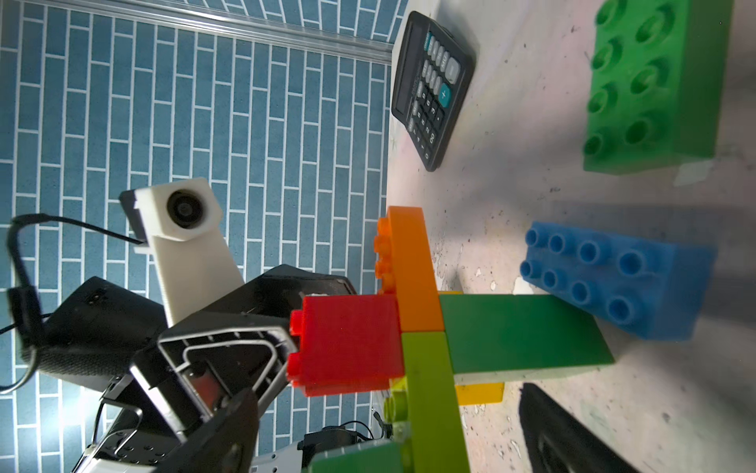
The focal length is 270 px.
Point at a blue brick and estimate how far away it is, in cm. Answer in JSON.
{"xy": [613, 278], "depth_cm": 10.0}
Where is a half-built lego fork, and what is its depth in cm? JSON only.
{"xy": [421, 328], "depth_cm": 10.8}
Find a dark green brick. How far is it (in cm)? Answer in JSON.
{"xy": [520, 331], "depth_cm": 11.6}
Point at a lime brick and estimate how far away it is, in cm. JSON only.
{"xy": [429, 402], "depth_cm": 9.5}
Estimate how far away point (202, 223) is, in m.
0.165
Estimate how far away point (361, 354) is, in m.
0.102
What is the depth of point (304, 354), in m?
0.099
